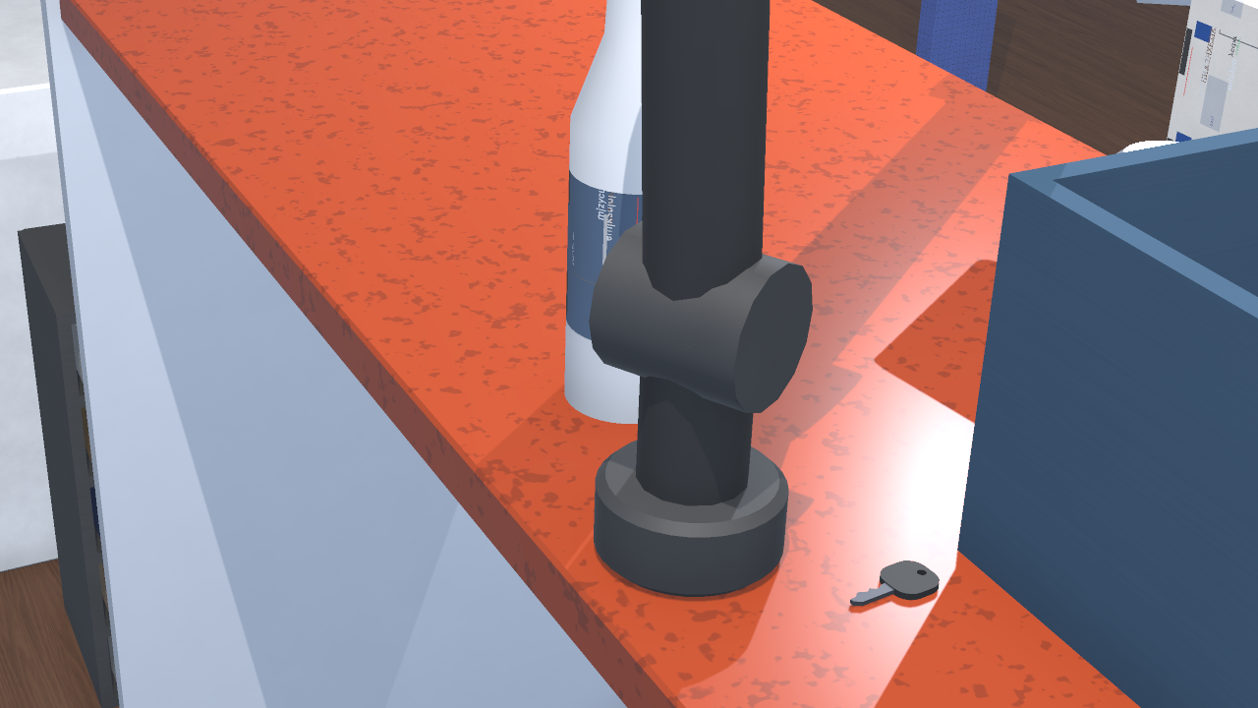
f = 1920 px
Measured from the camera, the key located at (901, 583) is 77.6 cm away.
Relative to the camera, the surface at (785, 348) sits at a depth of 74.4 cm.
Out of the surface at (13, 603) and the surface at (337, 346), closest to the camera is the surface at (337, 346).
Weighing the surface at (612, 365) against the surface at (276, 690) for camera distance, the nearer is the surface at (612, 365).
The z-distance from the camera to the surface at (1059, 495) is 73.4 cm.
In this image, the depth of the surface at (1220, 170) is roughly 76.1 cm.
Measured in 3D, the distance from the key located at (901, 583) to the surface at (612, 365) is 14.7 cm.
